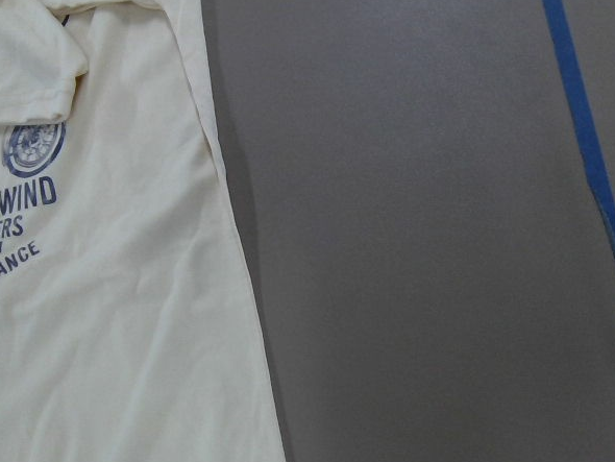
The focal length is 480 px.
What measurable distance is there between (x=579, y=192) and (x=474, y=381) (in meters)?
0.108

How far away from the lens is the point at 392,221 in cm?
25.7

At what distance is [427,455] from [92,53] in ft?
1.004

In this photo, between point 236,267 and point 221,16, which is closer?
point 236,267

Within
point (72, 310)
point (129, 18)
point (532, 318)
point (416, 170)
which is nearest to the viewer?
point (532, 318)

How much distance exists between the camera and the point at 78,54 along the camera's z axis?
0.986 feet

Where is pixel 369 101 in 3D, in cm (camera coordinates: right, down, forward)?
(3.5, -7.3, 27.0)

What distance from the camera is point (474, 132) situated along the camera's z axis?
256 mm

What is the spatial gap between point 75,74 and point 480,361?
0.934ft

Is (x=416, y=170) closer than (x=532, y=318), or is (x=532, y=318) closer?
(x=532, y=318)

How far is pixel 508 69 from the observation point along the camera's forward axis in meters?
0.259

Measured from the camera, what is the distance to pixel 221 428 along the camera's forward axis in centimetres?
25.3

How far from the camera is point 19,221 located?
0.294 meters

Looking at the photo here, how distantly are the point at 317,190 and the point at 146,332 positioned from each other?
12.3 cm

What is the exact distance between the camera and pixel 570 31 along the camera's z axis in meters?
0.255

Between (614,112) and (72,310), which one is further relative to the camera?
(72,310)

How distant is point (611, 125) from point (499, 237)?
0.265 ft

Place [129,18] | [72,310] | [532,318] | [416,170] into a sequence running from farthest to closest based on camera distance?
1. [129,18]
2. [72,310]
3. [416,170]
4. [532,318]

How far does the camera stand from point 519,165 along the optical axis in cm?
24.9

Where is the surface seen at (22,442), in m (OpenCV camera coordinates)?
(-0.160, 0.119, 0.272)

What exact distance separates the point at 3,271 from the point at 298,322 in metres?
0.182

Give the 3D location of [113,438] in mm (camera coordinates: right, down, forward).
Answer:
(-105, 112, 262)

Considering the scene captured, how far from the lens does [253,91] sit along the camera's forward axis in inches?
11.21
